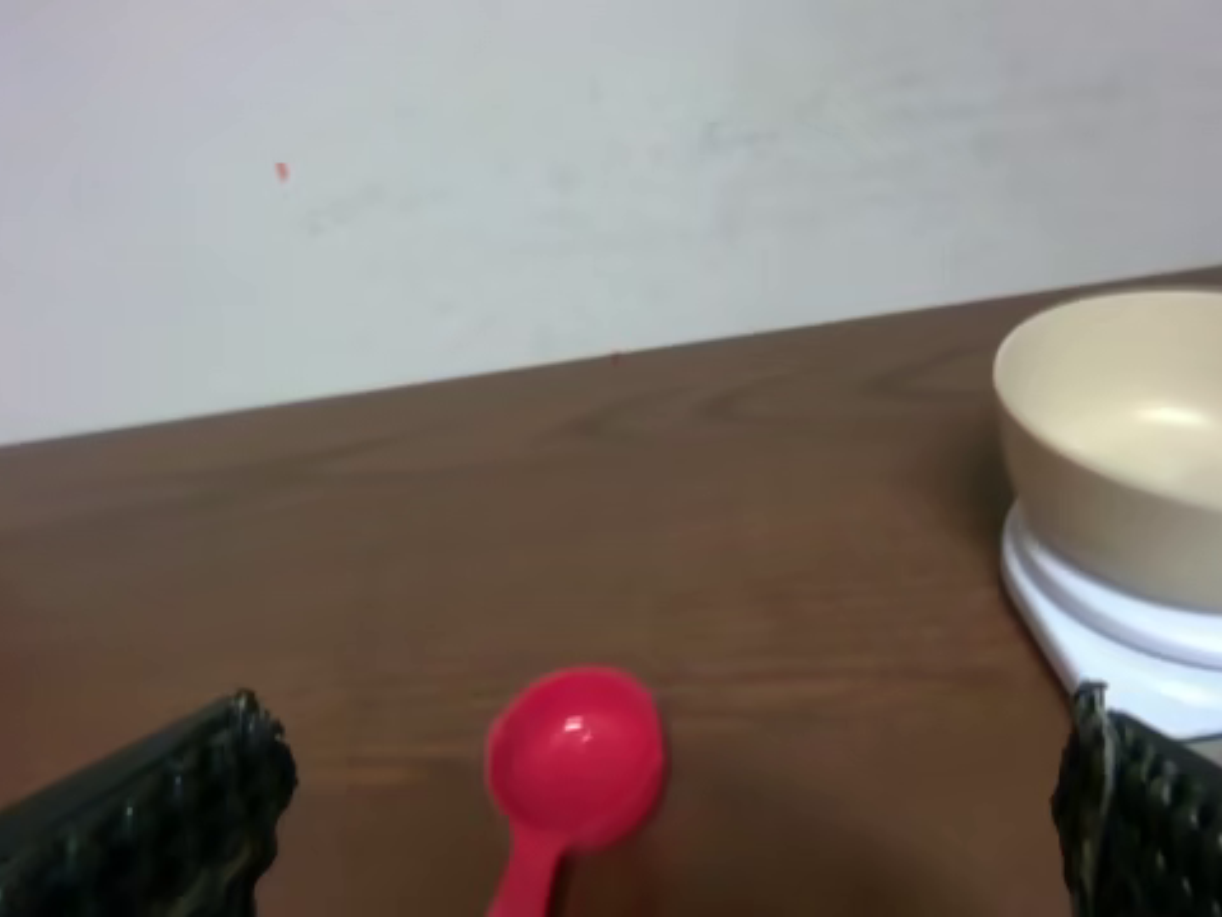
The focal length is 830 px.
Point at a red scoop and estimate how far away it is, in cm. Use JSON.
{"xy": [574, 750], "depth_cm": 32.1}
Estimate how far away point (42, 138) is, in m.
0.51
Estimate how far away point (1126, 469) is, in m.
0.38
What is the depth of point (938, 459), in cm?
46.3
